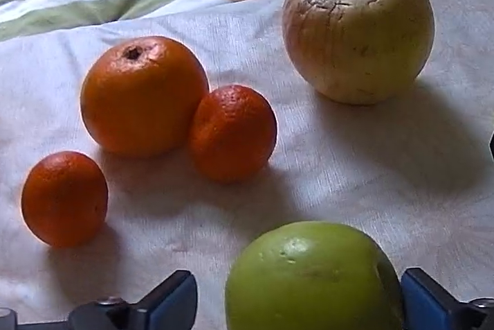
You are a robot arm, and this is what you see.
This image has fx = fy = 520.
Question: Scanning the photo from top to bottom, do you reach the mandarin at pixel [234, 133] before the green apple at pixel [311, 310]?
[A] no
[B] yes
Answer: B

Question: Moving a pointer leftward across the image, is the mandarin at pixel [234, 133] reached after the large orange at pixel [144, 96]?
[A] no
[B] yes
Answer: A

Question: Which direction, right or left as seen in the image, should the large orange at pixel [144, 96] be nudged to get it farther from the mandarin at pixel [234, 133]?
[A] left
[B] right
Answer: A

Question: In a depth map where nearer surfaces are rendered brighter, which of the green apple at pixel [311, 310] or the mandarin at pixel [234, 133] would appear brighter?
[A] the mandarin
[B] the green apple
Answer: B

